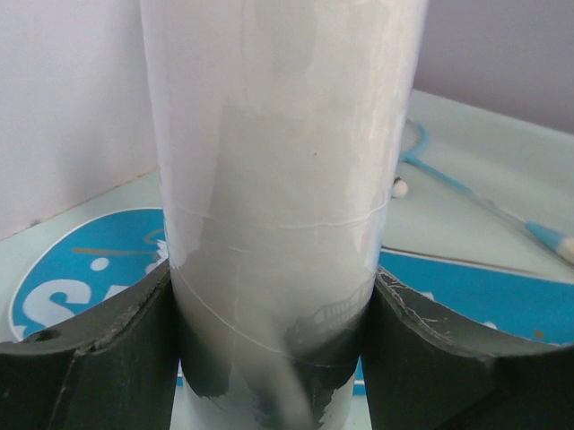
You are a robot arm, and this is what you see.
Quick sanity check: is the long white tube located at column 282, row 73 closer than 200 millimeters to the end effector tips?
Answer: Yes
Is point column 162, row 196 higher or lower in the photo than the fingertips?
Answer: Higher
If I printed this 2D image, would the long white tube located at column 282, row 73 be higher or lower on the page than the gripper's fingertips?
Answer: Higher
